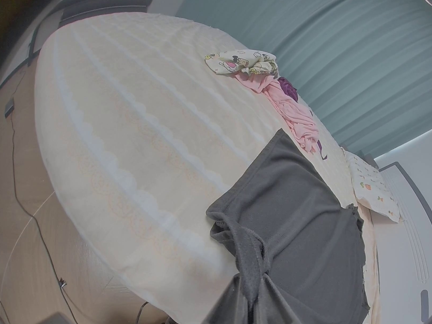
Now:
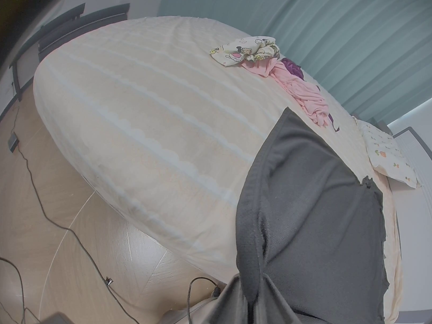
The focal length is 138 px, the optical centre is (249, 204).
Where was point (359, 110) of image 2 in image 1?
[348, 141]
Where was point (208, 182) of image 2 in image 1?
[147, 201]
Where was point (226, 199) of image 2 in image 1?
[165, 227]
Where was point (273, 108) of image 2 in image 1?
[258, 125]
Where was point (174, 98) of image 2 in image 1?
[144, 94]
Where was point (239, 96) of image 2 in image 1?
[220, 105]
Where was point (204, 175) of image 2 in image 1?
[144, 191]
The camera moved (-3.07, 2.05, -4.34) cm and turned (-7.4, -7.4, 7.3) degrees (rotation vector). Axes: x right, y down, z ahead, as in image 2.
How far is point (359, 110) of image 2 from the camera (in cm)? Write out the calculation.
In image 1: (348, 141)
Lens distortion: too large to triangulate
Depth by eye ≈ 111.0 cm
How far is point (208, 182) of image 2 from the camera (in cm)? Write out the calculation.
In image 1: (147, 201)
Lens distortion: too large to triangulate
Depth by eye ≈ 16.6 cm
